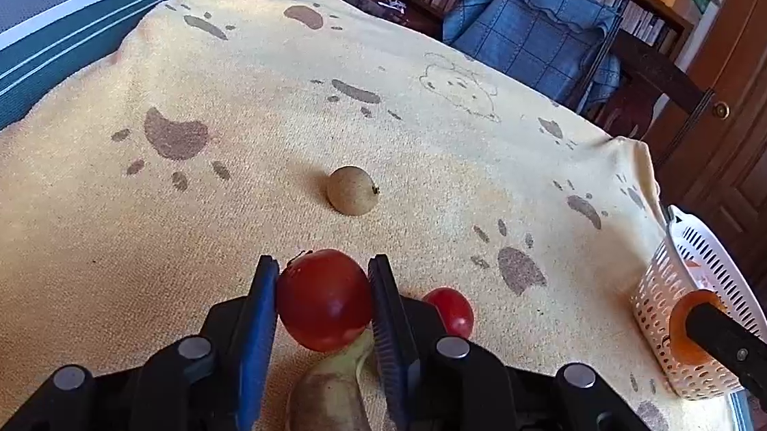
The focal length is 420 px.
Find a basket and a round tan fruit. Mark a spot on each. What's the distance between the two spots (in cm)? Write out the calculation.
Basket: pixel (663, 297), depth ≈ 21.7 cm
Round tan fruit: pixel (352, 189), depth ≈ 22.4 cm
Offset in the image plane ≈ 24.4 cm
Depth offset = 22.4 - 21.7 = 0.7 cm
Straight-line distance = √(offset in the image plane² + depth offset²) = √(24.4² + 0.7²) = 24.4 cm
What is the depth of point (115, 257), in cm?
15.9
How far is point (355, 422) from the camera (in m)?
0.12
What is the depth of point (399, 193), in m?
0.26
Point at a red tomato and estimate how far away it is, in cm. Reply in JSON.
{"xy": [324, 309], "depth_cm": 10.8}
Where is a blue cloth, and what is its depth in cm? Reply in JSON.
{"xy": [533, 31], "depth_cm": 124.2}
